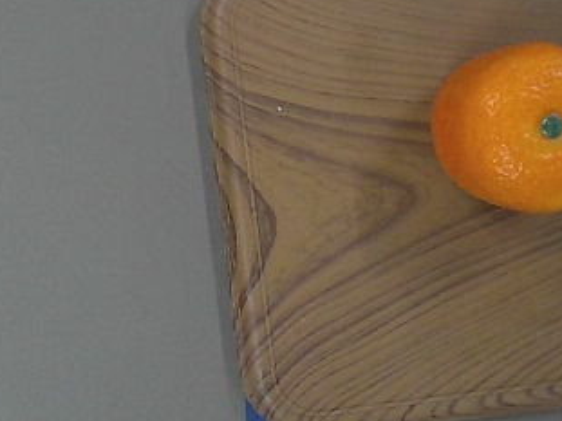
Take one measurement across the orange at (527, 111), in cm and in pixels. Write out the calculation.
Actual span: about 6.8 cm
Opposite edges: (527, 44), (527, 212)
Apparent span = 212 - 44 = 168 px
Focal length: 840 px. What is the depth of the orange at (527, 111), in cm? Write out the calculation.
Distance = focal length * actual span / apparent span = 840 * 6.8 / 168 = 34.0 cm
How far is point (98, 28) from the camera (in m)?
0.392
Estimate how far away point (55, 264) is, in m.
0.385
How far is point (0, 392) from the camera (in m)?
0.381
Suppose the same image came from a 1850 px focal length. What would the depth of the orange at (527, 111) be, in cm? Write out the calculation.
Distance = focal length * actual span / apparent span = 1850 * 6.8 / 168 = 74.9 cm
